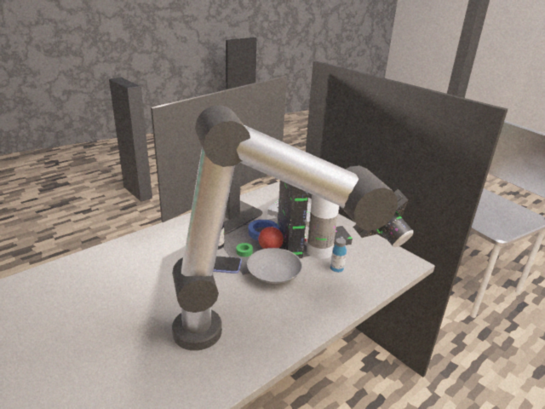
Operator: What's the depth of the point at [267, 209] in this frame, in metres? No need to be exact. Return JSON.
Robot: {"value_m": 1.7}
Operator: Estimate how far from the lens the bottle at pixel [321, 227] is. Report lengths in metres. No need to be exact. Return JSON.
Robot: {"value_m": 1.4}
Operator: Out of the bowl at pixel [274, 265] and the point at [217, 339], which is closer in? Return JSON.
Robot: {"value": "point at [217, 339]"}
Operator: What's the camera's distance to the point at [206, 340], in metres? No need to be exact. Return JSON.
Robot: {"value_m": 1.1}
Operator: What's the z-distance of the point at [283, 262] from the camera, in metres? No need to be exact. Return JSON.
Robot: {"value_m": 1.4}
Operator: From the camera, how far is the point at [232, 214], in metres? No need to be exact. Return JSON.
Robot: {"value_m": 1.6}
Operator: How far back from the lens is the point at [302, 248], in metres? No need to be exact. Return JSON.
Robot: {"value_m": 1.4}
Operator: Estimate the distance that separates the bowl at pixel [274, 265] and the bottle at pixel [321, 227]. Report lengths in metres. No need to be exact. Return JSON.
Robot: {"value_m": 0.2}
